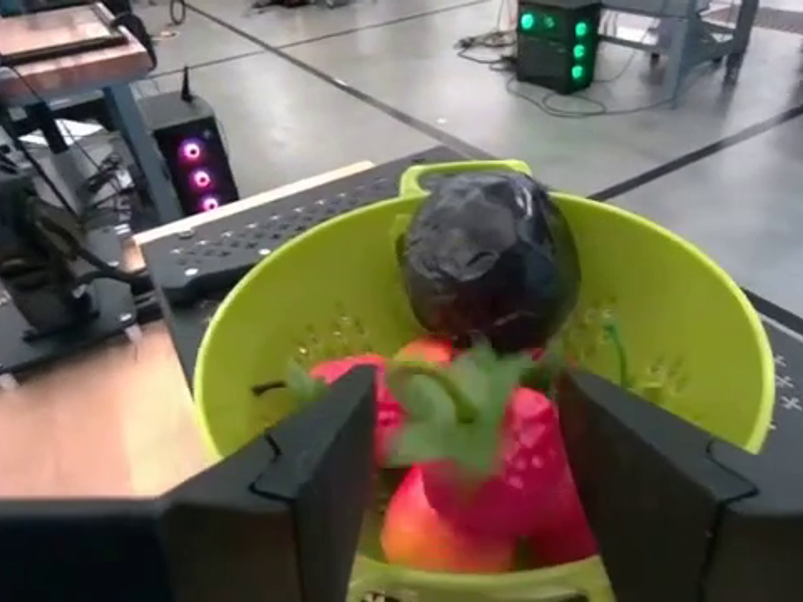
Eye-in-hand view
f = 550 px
In the end effector's frame, what displacement reaches the round dark green fruit, in centimetres? Answer: The round dark green fruit is 0.9 cm right, 1.1 cm up and 6.1 cm forward.
